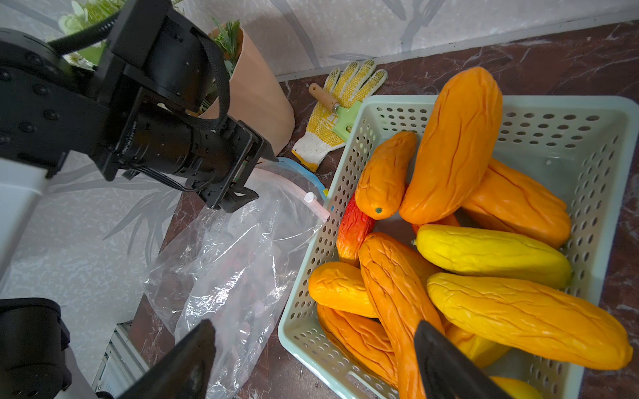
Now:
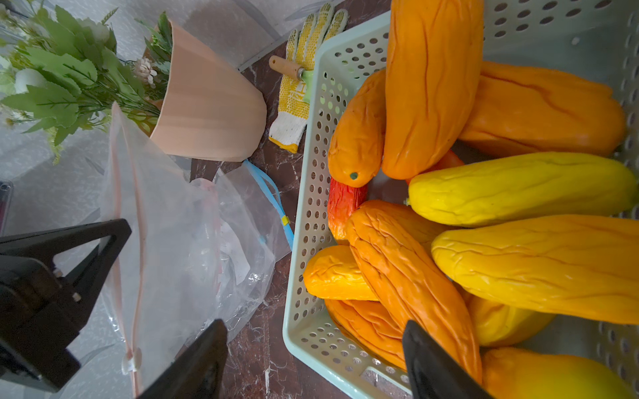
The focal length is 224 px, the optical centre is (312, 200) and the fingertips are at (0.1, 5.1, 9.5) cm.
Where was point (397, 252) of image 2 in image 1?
[403, 279]
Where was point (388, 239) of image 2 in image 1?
[397, 267]
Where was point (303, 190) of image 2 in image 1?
[326, 208]
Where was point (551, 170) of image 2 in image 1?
[523, 248]
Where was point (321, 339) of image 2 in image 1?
[310, 341]
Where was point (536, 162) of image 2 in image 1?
[513, 240]
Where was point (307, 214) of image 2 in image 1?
[323, 229]
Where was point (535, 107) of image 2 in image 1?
[518, 201]
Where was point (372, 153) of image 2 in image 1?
[396, 197]
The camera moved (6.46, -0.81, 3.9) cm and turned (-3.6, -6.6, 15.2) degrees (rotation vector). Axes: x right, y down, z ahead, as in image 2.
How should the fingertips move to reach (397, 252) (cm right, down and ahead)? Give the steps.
Match in image 1: (403, 279)
Lens distortion: small
With the camera's turn undone = (403, 279) rotated by (3.6, 6.6, -15.2) degrees = (449, 237)
Shift in x = 449 - 397 = 52 px
Pixels from centre = 449 - 312 = 137 px
Depth = (focal length · move right - pixels from centre · move ahead) / shift = (224 · 6.46 - 137 · 3.9) / 52 = (1447.04 - 534.3) / 52 = 912.74 / 52 = 17.6 cm
Right of the camera ≈ 6.7 cm
Down from the camera ≈ 3.8 cm
From the fingertips = (right, down, depth) - fingertips = (6.7, 3.8, 17.6) - (0.1, 5.1, 9.5) = (6.6, -1.3, 8.1) cm
Between the fingers? no
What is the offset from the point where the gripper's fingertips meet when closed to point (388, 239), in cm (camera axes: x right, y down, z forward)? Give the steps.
Match in image 1: (397, 267)
Lens distortion: small
With the camera's turn undone = (397, 267) rotated by (3.6, 6.6, -15.2) degrees = (440, 226)
Shift in x = 440 - 388 = 52 px
Pixels from centre = 440 - 312 = 128 px
Depth = (focal length · move right - pixels from centre · move ahead) / shift = (224 · 6.46 - 128 · 3.9) / 52 = (1447.04 - 499.2) / 52 = 947.84 / 52 = 18.2 cm
Right of the camera ≈ 6.3 cm
Down from the camera ≈ 3.0 cm
From the fingertips = (right, down, depth) - fingertips = (6.3, 3.0, 18.2) - (0.1, 5.1, 9.5) = (6.2, -2.1, 8.7) cm
Between the fingers? no
